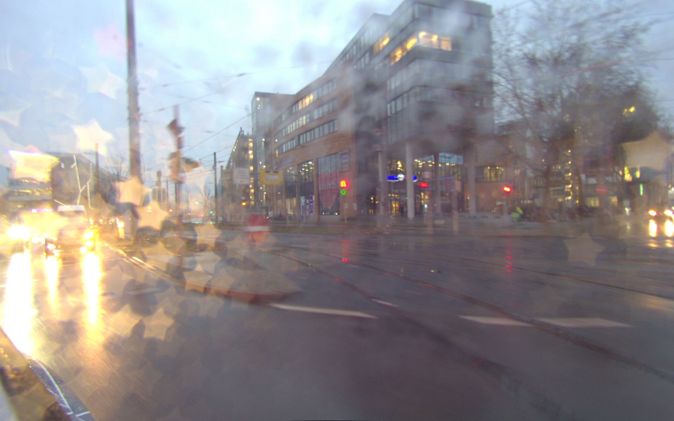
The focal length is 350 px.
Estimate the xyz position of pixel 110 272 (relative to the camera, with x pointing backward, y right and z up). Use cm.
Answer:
(-927, -585, -162)

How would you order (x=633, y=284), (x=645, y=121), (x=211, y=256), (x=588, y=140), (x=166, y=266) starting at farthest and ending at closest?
(x=645, y=121) > (x=588, y=140) > (x=211, y=256) > (x=166, y=266) > (x=633, y=284)

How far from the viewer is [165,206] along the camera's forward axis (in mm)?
24949

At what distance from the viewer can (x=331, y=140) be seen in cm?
5577

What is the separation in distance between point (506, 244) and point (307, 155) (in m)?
50.1

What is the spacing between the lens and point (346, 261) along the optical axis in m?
11.1

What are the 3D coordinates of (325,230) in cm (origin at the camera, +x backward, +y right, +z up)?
(-2956, -50, -175)

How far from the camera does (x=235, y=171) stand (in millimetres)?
45966

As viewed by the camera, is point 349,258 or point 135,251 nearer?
point 349,258

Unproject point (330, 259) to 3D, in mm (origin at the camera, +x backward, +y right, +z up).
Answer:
(-11800, -40, -1642)

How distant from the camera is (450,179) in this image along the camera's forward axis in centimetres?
2240

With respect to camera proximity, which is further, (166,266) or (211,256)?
(211,256)

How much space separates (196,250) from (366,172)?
1671 inches

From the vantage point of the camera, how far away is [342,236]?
22.6m

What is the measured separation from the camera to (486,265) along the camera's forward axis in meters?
9.38

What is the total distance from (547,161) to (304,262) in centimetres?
3039

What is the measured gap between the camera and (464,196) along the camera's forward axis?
74325mm

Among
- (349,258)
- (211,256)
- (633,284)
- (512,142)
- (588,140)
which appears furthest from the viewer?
(588,140)

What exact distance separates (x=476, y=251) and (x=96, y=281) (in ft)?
38.5

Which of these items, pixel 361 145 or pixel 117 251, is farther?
pixel 361 145

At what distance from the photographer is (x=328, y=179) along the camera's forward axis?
57.4 metres

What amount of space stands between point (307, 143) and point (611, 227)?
4623cm

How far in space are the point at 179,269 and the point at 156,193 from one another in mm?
17155
